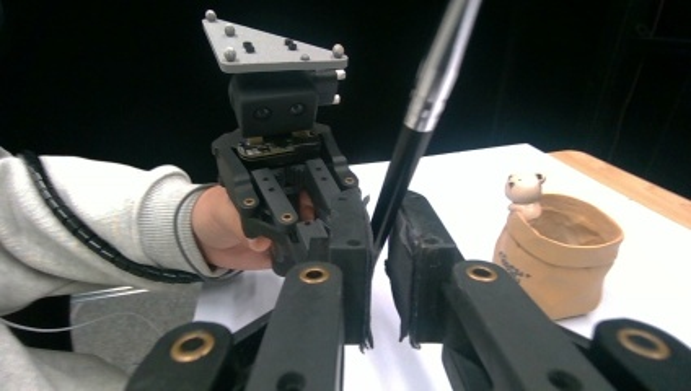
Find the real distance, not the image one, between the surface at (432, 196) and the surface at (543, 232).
Approx. 16.6 cm.
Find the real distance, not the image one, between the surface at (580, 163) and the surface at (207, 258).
Approx. 57.0 cm.
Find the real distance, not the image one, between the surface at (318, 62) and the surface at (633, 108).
Approx. 141.2 cm.
